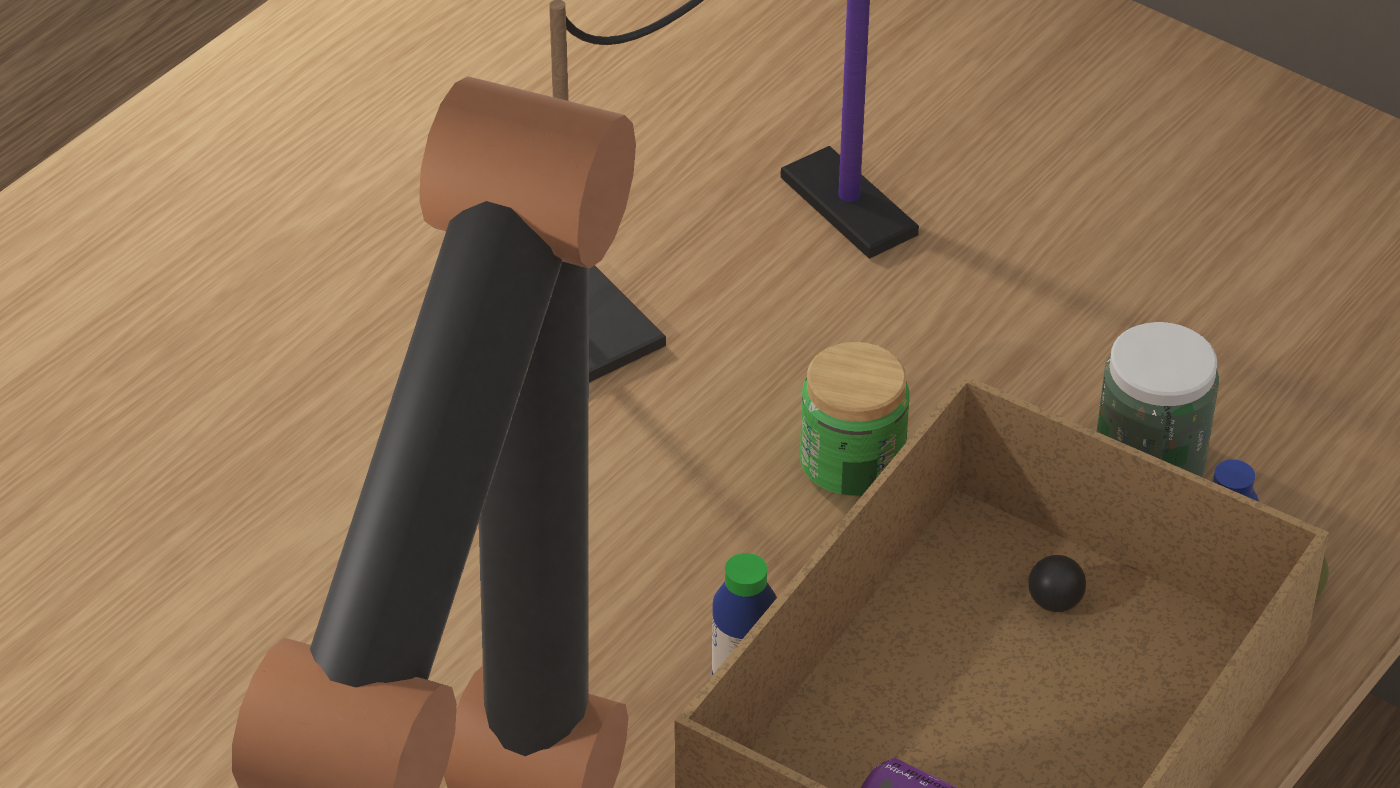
Compute the depth of the ball at <1057, 583> in camera coordinates. No need to be exact.
About 2.4 m.
What is the depth value of the spot at pixel <918, 435>? No need to be exact.
About 2.4 m.
Estimate how far the spot at pixel <294, 636> lies from the jar at <852, 416> in the physical scene. No need to be exact.
About 0.4 m.
Along the viewing direction, how far away is the spot at pixel <856, 474>? No need to be exact.
About 2.5 m.
How far back from the lens is the jar at <852, 416>? No need to be exact.
About 2.5 m.
